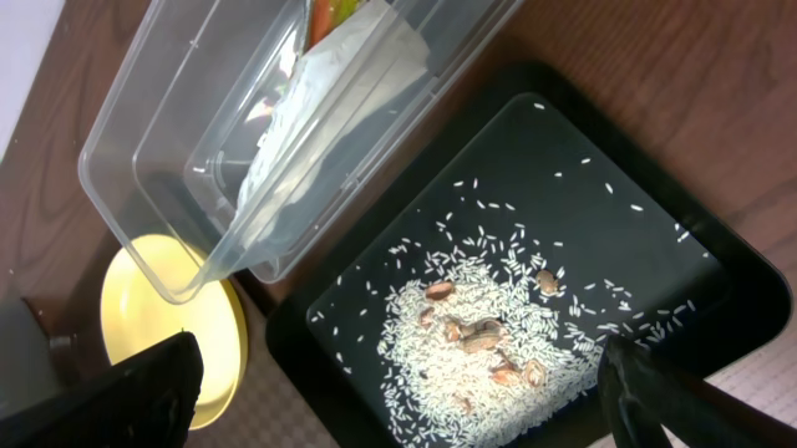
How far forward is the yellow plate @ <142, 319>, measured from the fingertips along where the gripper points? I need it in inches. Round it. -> 10
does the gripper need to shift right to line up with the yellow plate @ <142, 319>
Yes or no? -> no
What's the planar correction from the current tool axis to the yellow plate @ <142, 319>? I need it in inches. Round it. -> left 10; down 7
